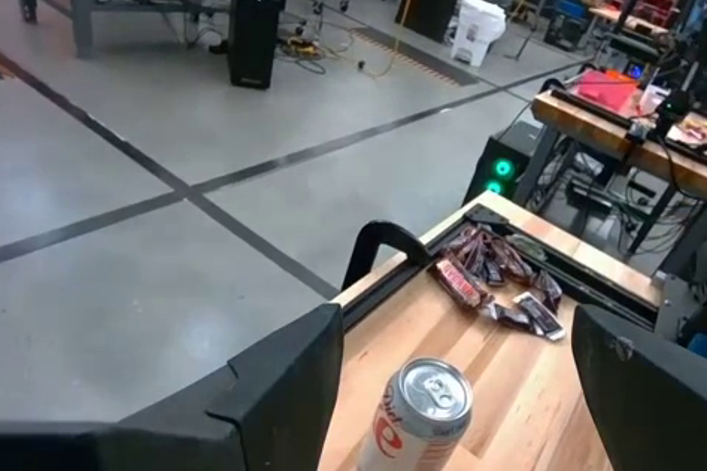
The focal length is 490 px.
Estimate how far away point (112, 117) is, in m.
2.408
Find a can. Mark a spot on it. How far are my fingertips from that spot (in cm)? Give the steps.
Where the fingertips would meet: at (464, 330), depth ≈ 11.0 cm
Can: at (421, 419), depth ≈ 32.2 cm
Forward = object depth - fingertip depth = 32.2 - 11.0 = 21.2 cm
Right of the fingertips ≈ -0.9 cm
Down from the fingertips ≈ 9.7 cm
Straight-line distance = √(forward² + right² + down²) = √(21.2² + (-0.9)² + 9.7²) = 23.3 cm
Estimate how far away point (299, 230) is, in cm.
211.8
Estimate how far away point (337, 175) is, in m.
2.617
